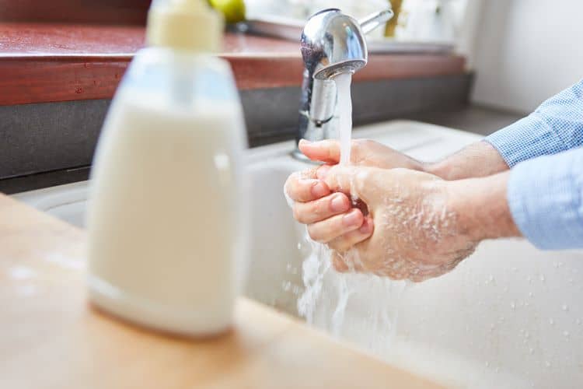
**Any idea how wide the chrome faucet is? Tell me briefly.**
4.6 cm

**Report the depth value at the chrome faucet. Tell me briefly.**
81.7 cm from the camera.

